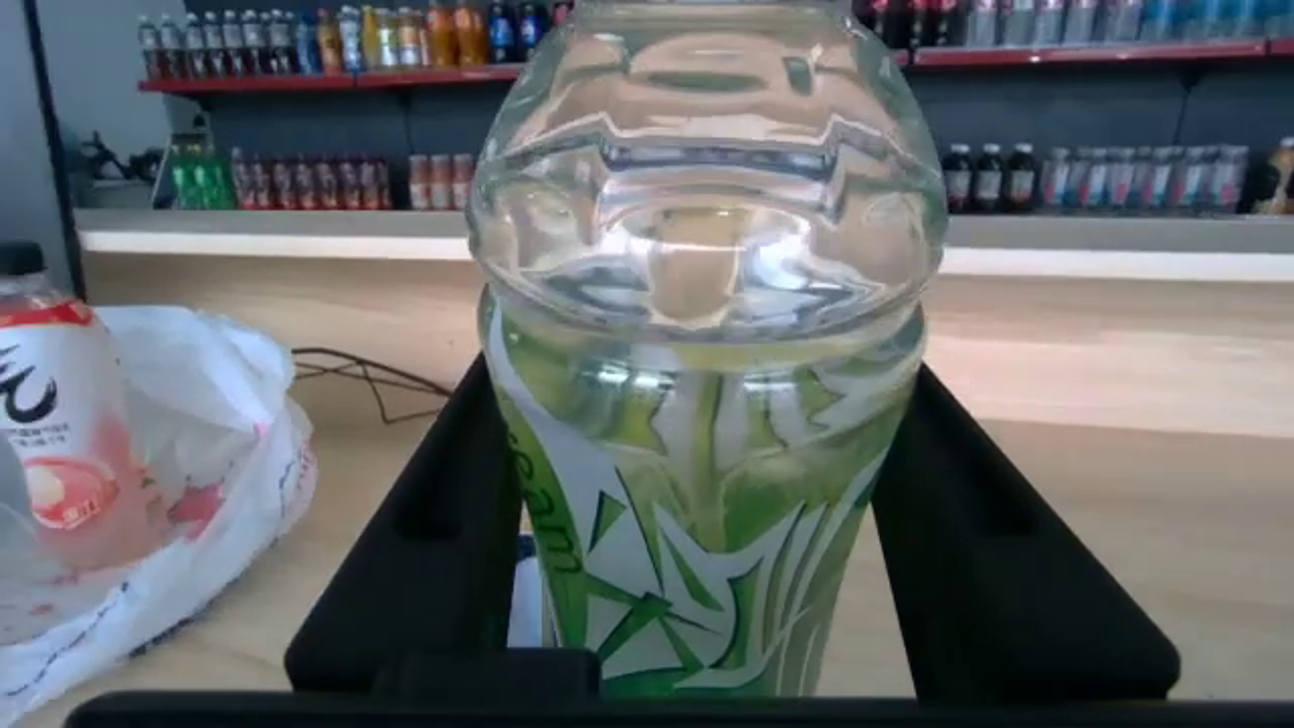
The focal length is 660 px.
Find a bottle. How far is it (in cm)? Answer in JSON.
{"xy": [102, 526], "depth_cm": 40.6}
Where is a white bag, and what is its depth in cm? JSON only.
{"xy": [217, 423], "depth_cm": 47.4}
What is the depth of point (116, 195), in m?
2.682
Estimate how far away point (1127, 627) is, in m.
0.067
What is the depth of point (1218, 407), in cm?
51.8
